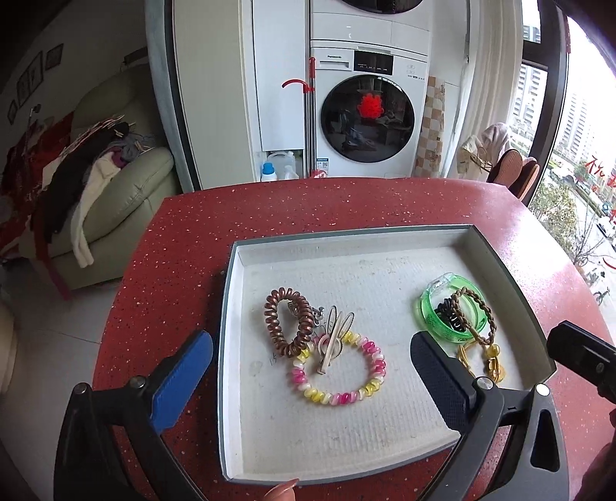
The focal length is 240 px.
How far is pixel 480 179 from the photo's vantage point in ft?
2.71

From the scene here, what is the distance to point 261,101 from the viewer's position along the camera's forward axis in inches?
38.08

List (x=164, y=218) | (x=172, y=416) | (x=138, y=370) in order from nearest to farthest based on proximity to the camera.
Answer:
(x=172, y=416)
(x=138, y=370)
(x=164, y=218)

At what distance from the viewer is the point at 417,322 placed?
0.660 ft

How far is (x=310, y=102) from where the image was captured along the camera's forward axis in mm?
808

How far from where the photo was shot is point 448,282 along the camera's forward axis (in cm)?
21.9

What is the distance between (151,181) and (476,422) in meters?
0.94

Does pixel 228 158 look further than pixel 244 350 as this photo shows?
Yes

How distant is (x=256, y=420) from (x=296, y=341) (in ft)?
0.23

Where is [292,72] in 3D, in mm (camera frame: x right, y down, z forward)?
(-89, -911, 860)

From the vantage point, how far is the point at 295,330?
19.9 centimetres

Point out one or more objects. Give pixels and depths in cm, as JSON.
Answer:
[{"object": "tray", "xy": [477, 239], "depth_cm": 24.5}]

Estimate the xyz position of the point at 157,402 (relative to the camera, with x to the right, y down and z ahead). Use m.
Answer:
(-0.051, 0.046, 0.057)

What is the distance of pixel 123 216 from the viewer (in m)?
0.62

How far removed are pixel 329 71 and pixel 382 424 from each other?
1224 millimetres

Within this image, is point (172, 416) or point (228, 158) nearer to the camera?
point (172, 416)

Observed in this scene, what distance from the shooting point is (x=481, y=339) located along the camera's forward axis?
0.16 metres

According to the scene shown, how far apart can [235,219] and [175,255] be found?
0.10m
